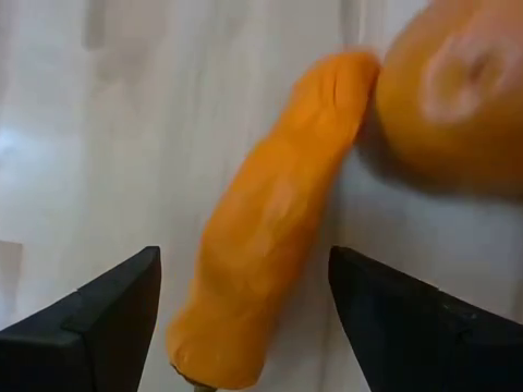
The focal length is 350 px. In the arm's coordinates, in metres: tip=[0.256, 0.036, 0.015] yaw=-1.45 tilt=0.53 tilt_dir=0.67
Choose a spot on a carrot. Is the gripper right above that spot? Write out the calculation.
Carrot: pixel (271, 233)
Spot straight below the gripper: (247, 260)
Gap right in the picture ≈ 0.008 m
Gap up in the picture ≈ 0.008 m
Picture right, in the arm's axes = (cos(yaw), sin(yaw)) = (cos(-1.45), sin(-1.45)) = (0.121, -0.993)
Picture up, in the arm's axes = (-sin(yaw), cos(yaw)) = (0.993, 0.121)
Move = gap right * picture right + gap up * picture up = 0.008 * (0.121, -0.993) + 0.008 * (0.993, 0.121) = (0.009, -0.007) m
New position = tip + move = (0.256, 0.036) + (0.009, -0.007) = (0.265, 0.029) m
Distance to move = sqrt(0.009^2 + (-0.007)^2) = 0.011 m
Lined up (within 0.02 m)? 0.011 < 0.02, so yes
